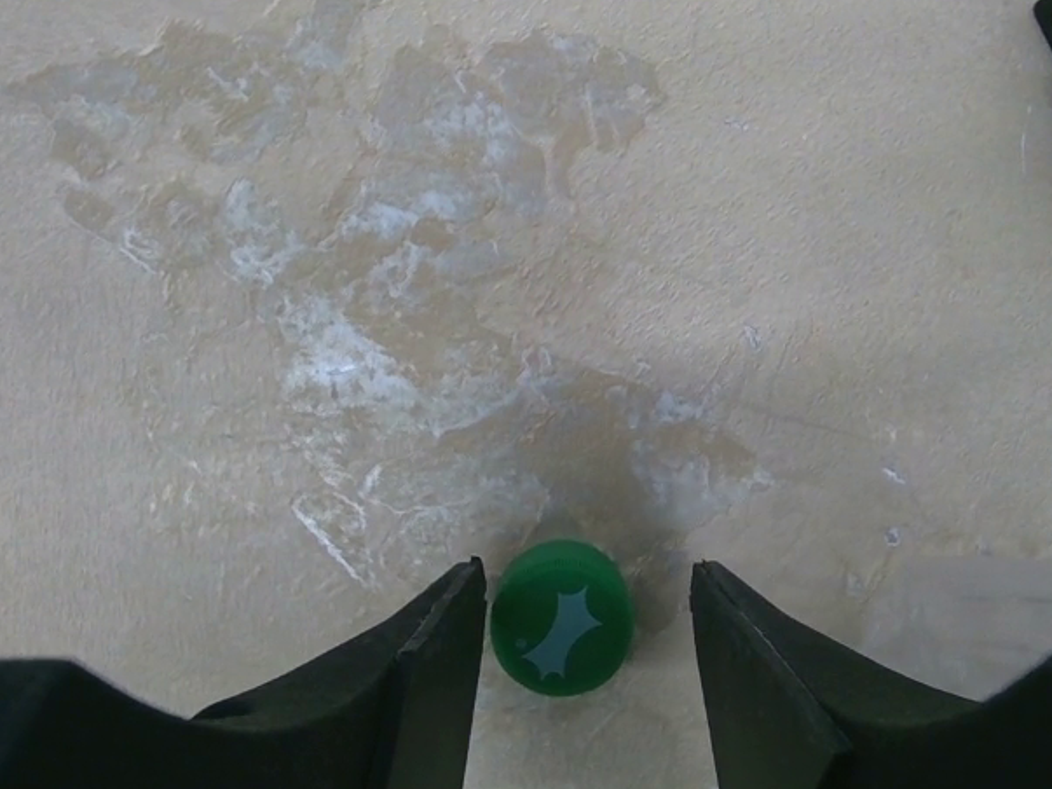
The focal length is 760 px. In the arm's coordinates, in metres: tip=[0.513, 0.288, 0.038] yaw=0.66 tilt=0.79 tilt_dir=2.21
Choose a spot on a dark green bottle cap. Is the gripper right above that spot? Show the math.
Dark green bottle cap: pixel (562, 603)
Where the gripper would land: (587, 587)
Gap right in the image ≈ -0.005 m
Gap up in the image ≈ -0.003 m
Image right, in the arm's axes = (cos(yaw), sin(yaw)) = (cos(0.66), sin(0.66)) = (0.790, 0.613)
Image up, in the arm's axes = (-sin(yaw), cos(yaw)) = (-0.613, 0.790)
Move = gap right · image right + gap up · image up = -0.005 · (0.790, 0.613) + (-0.003) · (-0.613, 0.790) = (-0.002, -0.005) m
Target = tip + move = (0.513, 0.288) + (-0.002, -0.005) = (0.511, 0.283) m
Distance to move = √((-0.002)² + (-0.005)²) = 0.005 m
Lined up (within 0.02 m)? 0.005 < 0.02, so yes
